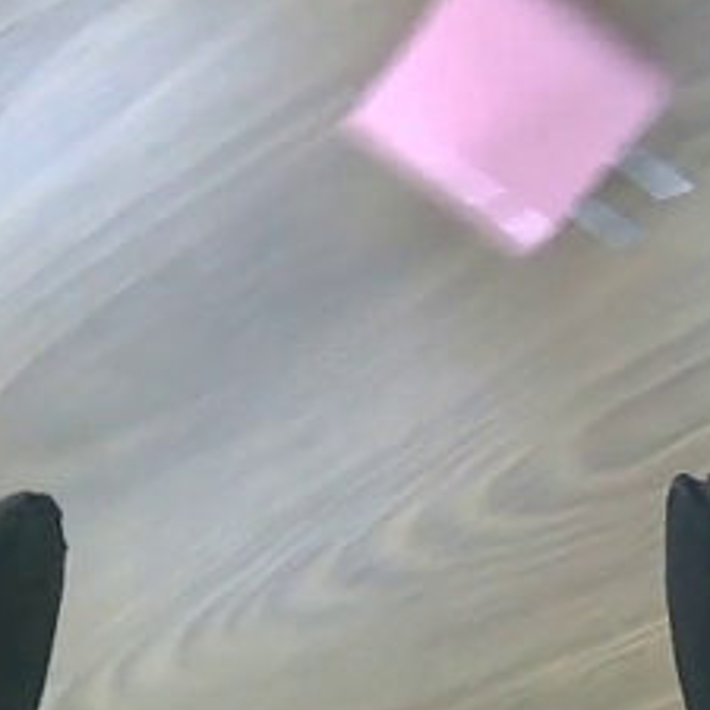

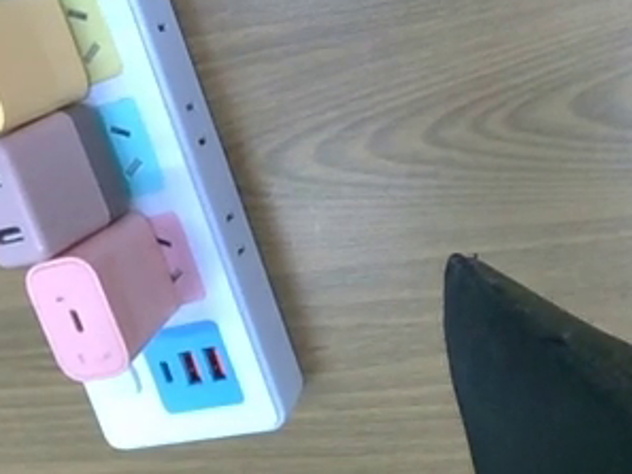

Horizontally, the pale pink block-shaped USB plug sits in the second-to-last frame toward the right.
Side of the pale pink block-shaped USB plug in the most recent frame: left.
